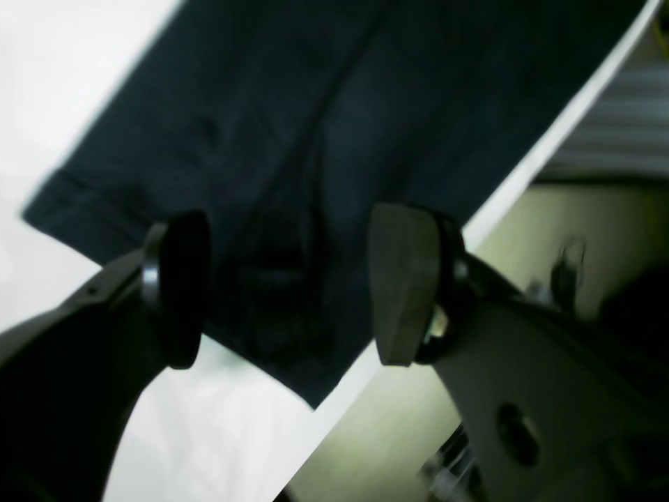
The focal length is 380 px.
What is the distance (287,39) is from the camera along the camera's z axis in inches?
7.60

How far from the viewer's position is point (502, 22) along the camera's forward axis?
229mm

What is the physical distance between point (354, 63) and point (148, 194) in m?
0.13

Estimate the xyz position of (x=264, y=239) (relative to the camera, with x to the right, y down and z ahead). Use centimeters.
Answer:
(-4.0, -0.6, 21.1)

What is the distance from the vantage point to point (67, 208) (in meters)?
0.18

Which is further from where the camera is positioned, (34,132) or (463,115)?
(463,115)

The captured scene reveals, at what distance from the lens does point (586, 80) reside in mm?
255

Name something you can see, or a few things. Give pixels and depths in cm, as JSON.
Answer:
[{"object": "T-shirt", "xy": [290, 140], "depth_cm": 20.3}]

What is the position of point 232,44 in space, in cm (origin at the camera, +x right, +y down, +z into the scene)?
(-5.2, -10.4, 18.7)

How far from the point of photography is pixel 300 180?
8.19 inches

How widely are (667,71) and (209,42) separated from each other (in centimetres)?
29.3

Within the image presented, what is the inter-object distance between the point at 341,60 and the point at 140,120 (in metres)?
0.11

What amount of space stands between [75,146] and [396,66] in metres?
0.17

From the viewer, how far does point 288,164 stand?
0.20m

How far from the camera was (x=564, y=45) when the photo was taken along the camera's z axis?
9.66 inches

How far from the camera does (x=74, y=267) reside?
0.18 meters
